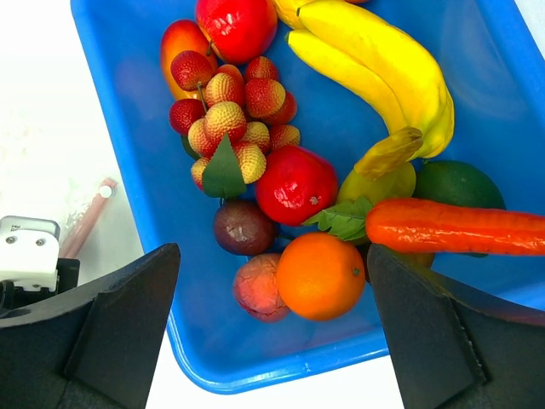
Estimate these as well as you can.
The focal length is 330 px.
The banana at <375, 51> lies at roughly 0.288 metres from the camera.
For point <146, 71> versus the carrot at <460, 226>, the deeper object is point <146, 71>.
A straight line from the carrot at <460, 226> to point <243, 22> would be 0.265 metres long.
The camera sees point <37, 357> at a depth of 0.062 metres.
Looking through the camera, point <88, 393> is about 0.079 metres away.
Compared with point <384, 158>, point <243, 22> is farther from the lens by 0.068 metres.
The distance between the lens and point <96, 32> is 0.298 metres.
Point <121, 376> is at a depth of 0.095 metres.
